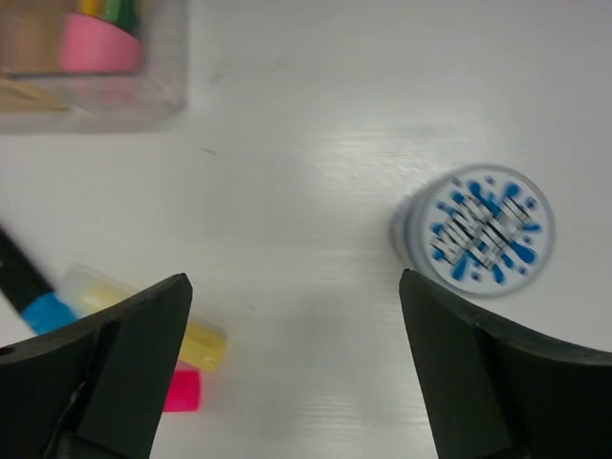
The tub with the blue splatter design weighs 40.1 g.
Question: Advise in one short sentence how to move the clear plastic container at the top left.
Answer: Keep it upright and level so the items inside don't spill out.

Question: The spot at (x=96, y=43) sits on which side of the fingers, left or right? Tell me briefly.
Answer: Left, as far as I can tell.

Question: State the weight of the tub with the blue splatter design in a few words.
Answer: 40.1 g

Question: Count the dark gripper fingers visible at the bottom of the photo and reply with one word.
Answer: Two

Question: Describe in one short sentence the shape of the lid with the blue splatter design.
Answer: The lid is round.

